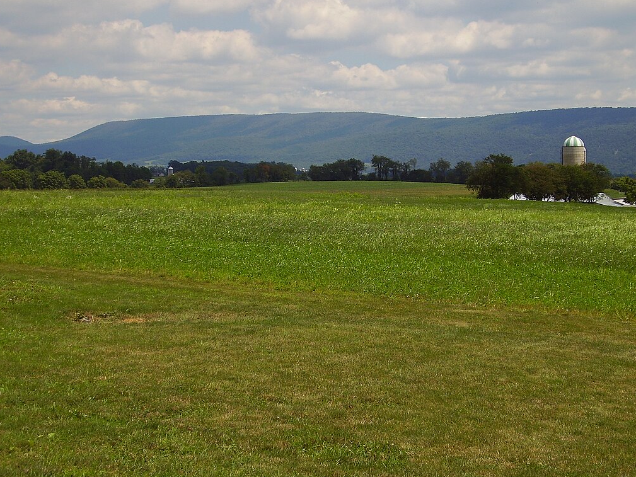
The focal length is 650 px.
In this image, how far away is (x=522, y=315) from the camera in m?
19.2

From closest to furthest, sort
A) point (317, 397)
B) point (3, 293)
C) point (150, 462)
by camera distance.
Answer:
point (150, 462) < point (317, 397) < point (3, 293)

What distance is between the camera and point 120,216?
4053 cm

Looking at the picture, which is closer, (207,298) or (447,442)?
(447,442)

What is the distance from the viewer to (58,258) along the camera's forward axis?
27.4 metres

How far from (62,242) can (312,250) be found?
1156cm

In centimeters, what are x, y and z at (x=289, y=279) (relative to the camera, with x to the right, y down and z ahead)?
(-108, 152, 2421)

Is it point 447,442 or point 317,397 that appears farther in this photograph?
point 317,397

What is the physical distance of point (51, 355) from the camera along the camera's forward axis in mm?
11987

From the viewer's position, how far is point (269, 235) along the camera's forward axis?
34.2 meters

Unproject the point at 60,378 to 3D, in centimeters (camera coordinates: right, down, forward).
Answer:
(-411, 223, 1045)

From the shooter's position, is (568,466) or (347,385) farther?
(347,385)

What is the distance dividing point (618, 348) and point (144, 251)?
20.0 metres

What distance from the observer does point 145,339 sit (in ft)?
45.1

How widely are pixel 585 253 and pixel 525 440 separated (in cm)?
2260

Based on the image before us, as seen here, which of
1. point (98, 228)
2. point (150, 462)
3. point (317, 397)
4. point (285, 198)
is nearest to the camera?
point (150, 462)

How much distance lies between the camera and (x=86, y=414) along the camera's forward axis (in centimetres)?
888

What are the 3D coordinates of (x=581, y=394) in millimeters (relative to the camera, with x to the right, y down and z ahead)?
(4439, 2634, 10903)

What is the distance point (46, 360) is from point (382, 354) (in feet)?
20.7

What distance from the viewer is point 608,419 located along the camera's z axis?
9.66 meters

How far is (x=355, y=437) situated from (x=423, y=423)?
3.86ft

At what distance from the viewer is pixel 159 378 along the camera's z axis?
10845mm

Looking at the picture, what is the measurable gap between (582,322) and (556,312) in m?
1.31
